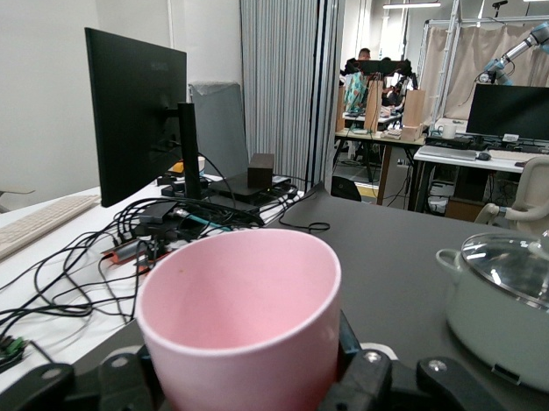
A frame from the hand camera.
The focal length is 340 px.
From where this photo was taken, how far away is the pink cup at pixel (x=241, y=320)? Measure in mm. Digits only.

151

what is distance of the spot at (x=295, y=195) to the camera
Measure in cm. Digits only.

116.3

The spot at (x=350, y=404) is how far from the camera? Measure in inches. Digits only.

3.3

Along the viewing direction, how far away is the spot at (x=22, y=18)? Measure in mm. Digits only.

1907

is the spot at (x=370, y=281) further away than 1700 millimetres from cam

No

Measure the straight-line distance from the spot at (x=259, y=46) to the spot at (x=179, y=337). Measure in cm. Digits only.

252.8

